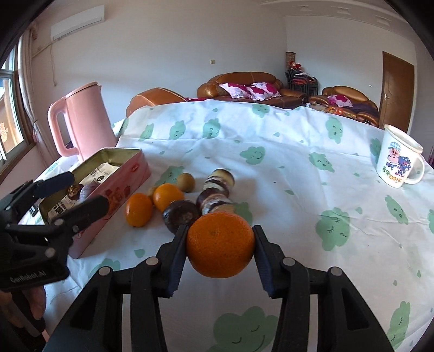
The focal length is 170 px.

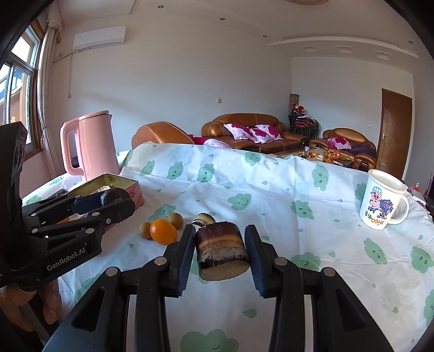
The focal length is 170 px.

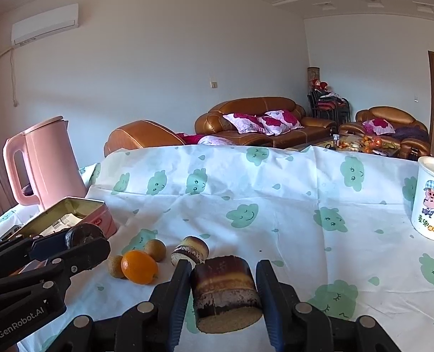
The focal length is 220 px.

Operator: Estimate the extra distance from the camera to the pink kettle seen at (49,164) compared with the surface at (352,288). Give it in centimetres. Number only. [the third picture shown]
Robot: 22.7
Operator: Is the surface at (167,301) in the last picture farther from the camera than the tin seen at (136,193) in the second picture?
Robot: no
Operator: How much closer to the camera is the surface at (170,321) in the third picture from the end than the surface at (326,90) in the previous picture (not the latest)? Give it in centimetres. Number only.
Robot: 292.4
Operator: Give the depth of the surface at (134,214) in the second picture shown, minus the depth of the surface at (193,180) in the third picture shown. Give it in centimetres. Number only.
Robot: -13.7
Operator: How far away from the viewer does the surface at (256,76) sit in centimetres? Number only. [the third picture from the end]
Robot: 266.7
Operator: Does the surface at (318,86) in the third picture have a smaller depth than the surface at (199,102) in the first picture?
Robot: no
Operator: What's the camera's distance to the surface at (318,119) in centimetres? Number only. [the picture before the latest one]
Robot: 348.1
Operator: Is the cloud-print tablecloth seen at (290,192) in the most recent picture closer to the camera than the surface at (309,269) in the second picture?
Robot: no
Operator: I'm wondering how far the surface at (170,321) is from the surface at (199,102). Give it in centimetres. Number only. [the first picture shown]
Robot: 45.2
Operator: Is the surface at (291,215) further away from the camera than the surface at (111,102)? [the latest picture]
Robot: no
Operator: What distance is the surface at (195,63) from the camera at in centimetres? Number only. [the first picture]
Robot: 214.8
